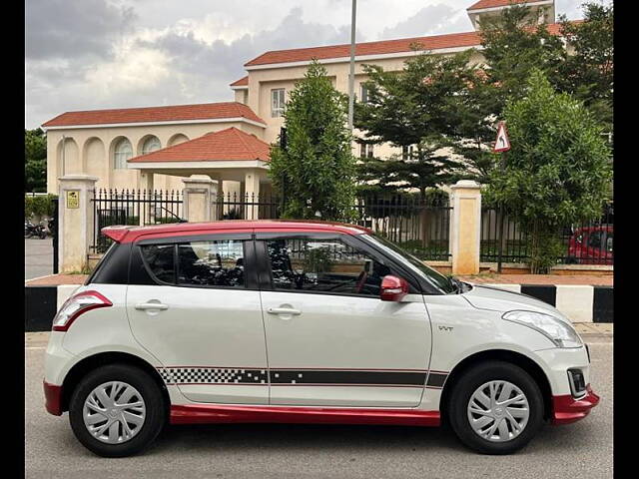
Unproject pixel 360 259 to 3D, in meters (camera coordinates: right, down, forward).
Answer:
(0.32, 0.16, 4.25)

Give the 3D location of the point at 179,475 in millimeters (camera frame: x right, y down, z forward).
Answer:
(-963, 1621, 3768)

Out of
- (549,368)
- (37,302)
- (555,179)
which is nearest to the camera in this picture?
(549,368)

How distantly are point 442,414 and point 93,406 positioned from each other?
2.63 metres

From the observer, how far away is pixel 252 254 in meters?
4.24

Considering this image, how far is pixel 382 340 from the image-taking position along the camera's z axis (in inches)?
158

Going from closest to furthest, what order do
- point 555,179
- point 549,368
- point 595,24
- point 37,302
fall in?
point 549,368, point 37,302, point 555,179, point 595,24

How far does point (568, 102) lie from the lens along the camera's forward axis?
444 inches

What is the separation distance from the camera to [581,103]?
12055mm

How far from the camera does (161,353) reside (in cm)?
405

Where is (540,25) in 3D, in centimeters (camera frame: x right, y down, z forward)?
(956, -926, 2373)

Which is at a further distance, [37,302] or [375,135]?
[375,135]

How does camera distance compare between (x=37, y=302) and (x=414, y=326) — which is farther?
(x=37, y=302)

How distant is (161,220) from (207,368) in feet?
43.5

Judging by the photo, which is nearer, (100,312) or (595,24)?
(100,312)

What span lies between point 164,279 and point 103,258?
1.80ft

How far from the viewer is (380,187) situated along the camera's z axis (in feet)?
72.0

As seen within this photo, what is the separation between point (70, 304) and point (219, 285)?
113cm

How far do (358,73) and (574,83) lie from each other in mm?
16355

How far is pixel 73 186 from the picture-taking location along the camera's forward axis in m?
11.8

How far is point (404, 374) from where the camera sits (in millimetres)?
4012

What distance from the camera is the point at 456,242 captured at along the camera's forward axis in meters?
12.0

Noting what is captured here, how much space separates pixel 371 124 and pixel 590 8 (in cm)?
1065
